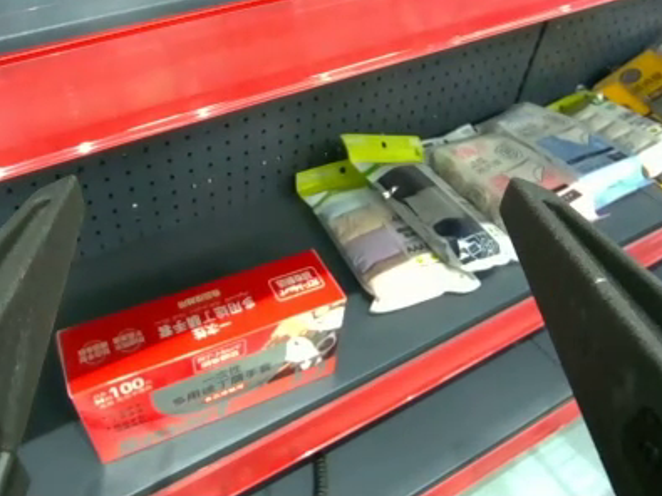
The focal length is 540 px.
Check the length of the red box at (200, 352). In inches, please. Approximately 9.3 in.
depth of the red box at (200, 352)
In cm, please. Approximately 44.1 cm.
